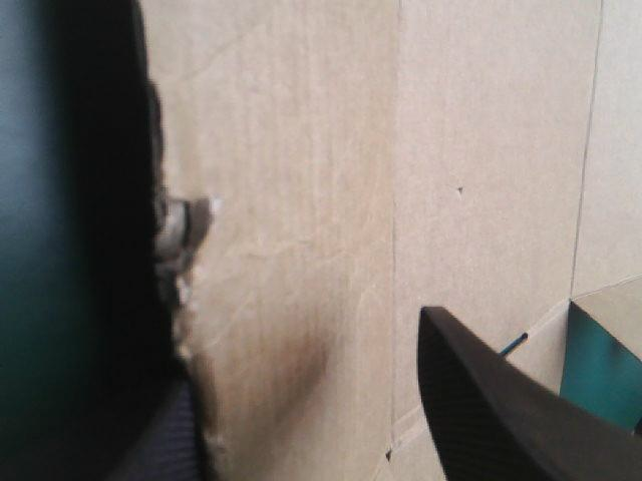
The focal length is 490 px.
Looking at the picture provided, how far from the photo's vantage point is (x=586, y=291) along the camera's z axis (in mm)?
301

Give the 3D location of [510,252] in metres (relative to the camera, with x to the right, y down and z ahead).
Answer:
(0.082, 0.015, 0.212)

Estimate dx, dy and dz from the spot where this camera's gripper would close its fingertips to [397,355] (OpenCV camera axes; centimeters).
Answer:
(2.5, 1.5, 4.6)

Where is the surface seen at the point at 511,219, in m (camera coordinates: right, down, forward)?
(0.080, 0.002, 0.205)

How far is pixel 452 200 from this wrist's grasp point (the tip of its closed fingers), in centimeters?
7.5

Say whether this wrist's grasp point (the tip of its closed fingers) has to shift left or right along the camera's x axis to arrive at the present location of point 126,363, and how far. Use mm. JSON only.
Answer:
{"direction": "left", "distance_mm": 38}

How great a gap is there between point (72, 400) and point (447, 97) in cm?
12.5

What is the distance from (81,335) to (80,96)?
4.1 cm

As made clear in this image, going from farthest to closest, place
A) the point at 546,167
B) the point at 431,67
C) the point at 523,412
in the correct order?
the point at 546,167
the point at 431,67
the point at 523,412

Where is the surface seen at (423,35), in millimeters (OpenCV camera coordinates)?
(29, -50, 137)

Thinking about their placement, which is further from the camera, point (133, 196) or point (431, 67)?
point (431, 67)

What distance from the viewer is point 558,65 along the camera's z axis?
20.1 cm

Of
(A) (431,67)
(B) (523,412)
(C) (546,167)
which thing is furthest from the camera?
(C) (546,167)

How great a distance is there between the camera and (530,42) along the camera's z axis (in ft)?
0.59

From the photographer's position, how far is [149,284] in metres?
0.10

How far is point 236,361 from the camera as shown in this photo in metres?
0.10

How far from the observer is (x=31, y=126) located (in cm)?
7.6

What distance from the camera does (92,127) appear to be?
82mm

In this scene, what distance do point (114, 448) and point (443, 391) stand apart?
0.06 meters

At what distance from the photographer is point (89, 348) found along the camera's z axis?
0.09 metres

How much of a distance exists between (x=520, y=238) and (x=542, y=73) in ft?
0.23

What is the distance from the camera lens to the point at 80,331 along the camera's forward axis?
0.289 feet

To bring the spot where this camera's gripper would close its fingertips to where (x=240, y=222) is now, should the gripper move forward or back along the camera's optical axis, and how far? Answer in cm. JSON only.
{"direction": "back", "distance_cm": 2.6}

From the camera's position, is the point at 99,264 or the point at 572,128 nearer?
the point at 99,264

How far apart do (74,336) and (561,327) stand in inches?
10.70

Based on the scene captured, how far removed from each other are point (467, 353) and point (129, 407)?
59mm

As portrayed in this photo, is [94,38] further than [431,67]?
No
